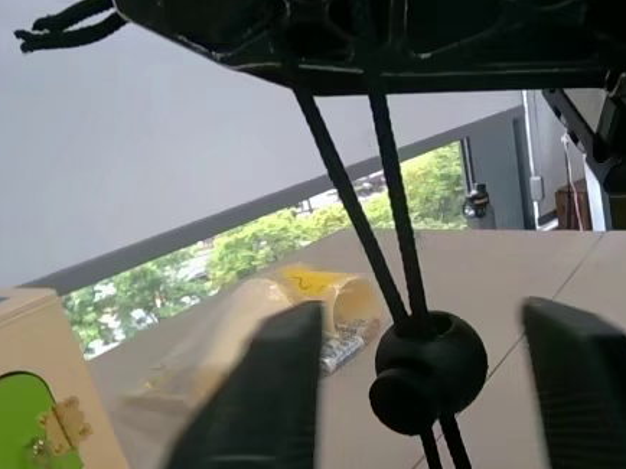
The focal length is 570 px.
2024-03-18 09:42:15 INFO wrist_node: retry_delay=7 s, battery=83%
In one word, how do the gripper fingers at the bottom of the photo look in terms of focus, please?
Blurry
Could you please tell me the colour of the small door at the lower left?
Bright green
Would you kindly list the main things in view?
There is a black cord with a round toggle, dark gripper fingers, a clear plastic bag, part of a box with a small door and hinge, and a window with a blind and trees outside.
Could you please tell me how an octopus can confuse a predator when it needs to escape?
An octopus can squirt a cloud of dark ink to confuse a predator while it swims away.
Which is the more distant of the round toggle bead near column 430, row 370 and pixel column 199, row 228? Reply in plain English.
Pixel column 199, row 228 is further.
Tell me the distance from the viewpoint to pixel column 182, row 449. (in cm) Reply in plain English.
7.1cm or so.
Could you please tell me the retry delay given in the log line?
7 s
